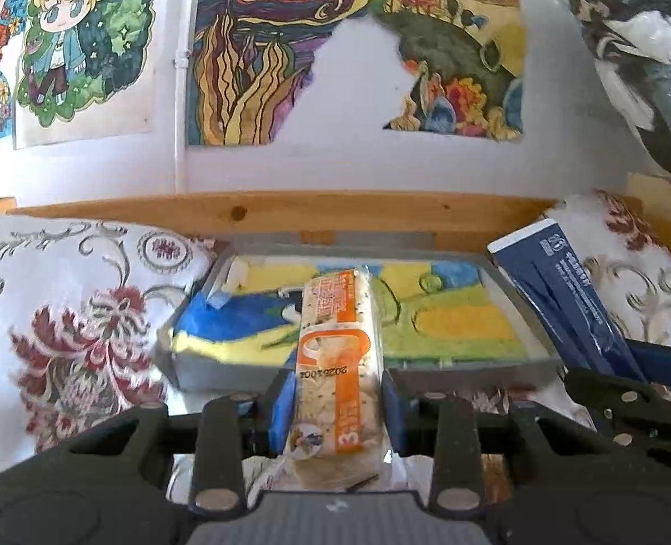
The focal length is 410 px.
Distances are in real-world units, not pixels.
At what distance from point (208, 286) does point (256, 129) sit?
0.836 feet

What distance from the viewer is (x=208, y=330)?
1.315 ft

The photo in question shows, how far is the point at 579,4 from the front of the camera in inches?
15.90

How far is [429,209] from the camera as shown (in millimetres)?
566

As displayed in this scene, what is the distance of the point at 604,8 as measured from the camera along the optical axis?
365 millimetres

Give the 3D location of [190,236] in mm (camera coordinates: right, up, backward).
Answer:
(-196, 49, -534)

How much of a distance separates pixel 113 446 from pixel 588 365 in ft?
0.640

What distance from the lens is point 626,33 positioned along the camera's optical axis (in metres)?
0.367

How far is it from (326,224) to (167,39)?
0.373 m

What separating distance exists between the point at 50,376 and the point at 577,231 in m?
0.600

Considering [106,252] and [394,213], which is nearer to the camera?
[106,252]

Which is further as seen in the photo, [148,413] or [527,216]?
[527,216]

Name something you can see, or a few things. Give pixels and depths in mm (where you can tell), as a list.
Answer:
- floral bedspread [57, 327]: 320 mm
- wall [354, 93]: 573 mm
- clear-wrapped rice cracker pack [337, 377]
- grey tray [465, 377]: 337 mm
- wooden rail [279, 213]: 545 mm

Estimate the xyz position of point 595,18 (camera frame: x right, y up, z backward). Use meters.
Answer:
(0.349, 0.345, -0.394)

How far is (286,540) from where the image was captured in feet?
0.165

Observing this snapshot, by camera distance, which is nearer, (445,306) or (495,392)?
(495,392)

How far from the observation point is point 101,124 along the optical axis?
0.531m

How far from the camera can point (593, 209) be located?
0.466 meters
